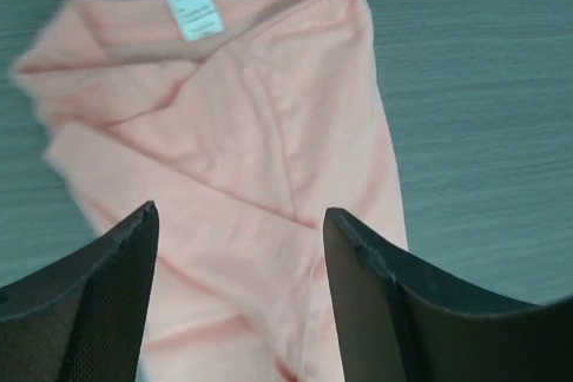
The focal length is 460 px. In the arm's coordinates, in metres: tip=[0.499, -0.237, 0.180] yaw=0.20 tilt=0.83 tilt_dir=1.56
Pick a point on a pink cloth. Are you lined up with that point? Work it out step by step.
Pink cloth: pixel (249, 129)
Where the gripper would land, going straight down: (195, 167)
Gap right in the picture: about 0.036 m
Gap up in the picture: about 0.024 m
Picture right, in the arm's axes = (cos(yaw), sin(yaw)) = (cos(0.20), sin(0.20)) = (0.980, 0.199)
Picture up, in the arm's axes = (-sin(yaw), cos(yaw)) = (-0.199, 0.980)
Move = gap right * picture right + gap up * picture up = 0.036 * (0.980, 0.199) + 0.024 * (-0.199, 0.980) = (0.031, 0.031) m
New position = tip + move = (0.499, -0.237) + (0.031, 0.031) = (0.530, -0.206) m
Length of the move = sqrt(0.031^2 + 0.031^2) = 0.044 m
Lined up (within 0.02 m)? 0.044 >= 0.02, so no
